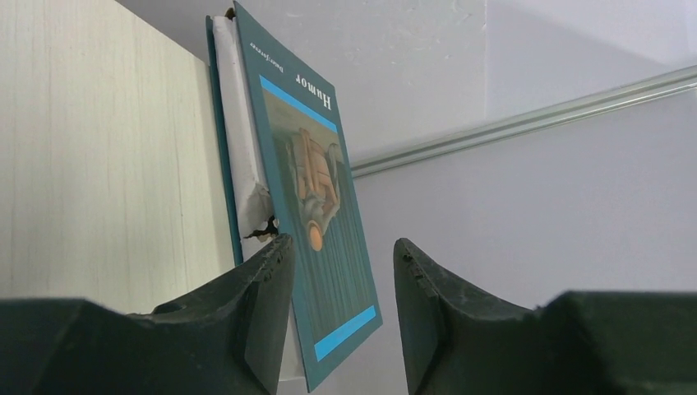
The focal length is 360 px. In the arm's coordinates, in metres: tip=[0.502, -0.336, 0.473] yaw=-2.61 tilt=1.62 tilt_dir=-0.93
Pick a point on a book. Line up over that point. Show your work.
Book: pixel (286, 95)
Where the gripper would land: (158, 290)
Error right in the image ≈ 0.002 m
Error up in the image ≈ 0.174 m
Image right, in the arm's axes = (cos(yaw), sin(yaw)) = (cos(-2.61), sin(-2.61)) = (-0.862, -0.507)
Image up, in the arm's axes = (-sin(yaw), cos(yaw)) = (0.507, -0.862)
Move = error right × image right + error up × image up = 0.002 × (-0.862, -0.507) + 0.174 × (0.507, -0.862) = (0.086, -0.151) m
New position = tip + move = (0.502, -0.336) + (0.086, -0.151) = (0.588, -0.487) m
Length of the move = √(0.086² + (-0.151)²) = 0.174 m
Lined up to begin with (within 0.02 m)? 0.174 ≥ 0.02, so no
